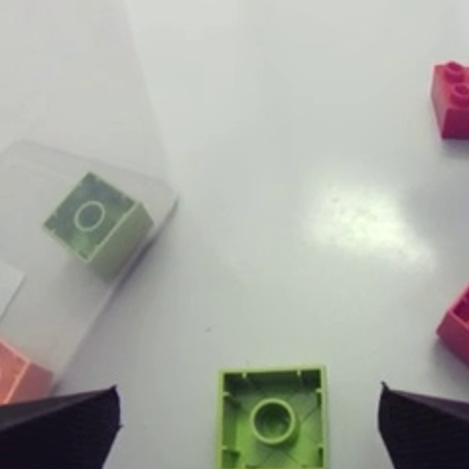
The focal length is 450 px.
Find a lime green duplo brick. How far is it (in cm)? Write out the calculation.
Pixel: (272, 399)
Endpoints: (217, 420), (326, 420)
Size in pixels = 326 - 217 = 109 px
Real size ≈ 3.2 cm
Distance from the camera = focal length * real size / size in pixels = 450 * 3.2 / 109 = 13.2 cm
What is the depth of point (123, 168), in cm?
14.5
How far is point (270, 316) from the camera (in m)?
0.160
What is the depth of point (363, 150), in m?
0.184
